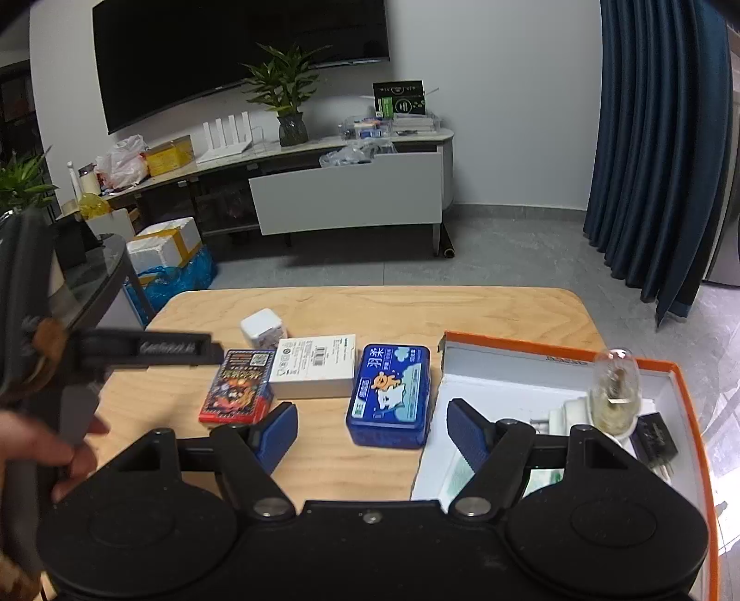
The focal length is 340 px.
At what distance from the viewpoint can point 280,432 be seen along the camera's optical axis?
0.356 feet

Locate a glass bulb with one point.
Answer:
(615, 393)

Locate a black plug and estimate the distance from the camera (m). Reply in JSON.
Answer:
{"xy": [655, 439], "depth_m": 0.199}

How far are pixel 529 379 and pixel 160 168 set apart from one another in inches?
61.42

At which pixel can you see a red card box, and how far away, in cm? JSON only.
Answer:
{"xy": [237, 387], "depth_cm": 29.6}

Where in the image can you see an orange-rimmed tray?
(689, 407)

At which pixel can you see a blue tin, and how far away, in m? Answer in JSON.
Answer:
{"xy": [390, 401], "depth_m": 0.257}

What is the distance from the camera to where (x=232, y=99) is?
1.15 m

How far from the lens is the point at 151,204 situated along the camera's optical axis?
1.18 meters

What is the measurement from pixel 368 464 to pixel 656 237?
1.23 meters

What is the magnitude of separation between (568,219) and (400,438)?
1.65 meters

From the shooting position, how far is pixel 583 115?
109.4 centimetres

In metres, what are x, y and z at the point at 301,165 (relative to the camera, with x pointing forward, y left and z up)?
(1.064, 0.240, 0.539)

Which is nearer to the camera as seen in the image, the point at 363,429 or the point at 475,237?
the point at 363,429

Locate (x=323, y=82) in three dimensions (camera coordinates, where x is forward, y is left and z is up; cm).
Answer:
(115.1, 19.7, 98.8)

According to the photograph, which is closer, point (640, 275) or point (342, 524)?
point (342, 524)

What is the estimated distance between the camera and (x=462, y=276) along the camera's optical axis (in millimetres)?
1150

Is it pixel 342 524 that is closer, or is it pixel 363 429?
pixel 342 524

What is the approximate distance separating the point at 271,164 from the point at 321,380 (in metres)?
1.03

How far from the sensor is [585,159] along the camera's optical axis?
1.23 metres

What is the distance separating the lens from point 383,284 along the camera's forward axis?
1.15 metres

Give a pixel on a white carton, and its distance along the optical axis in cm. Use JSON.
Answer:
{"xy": [316, 366], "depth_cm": 30.1}

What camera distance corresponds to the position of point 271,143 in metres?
1.23
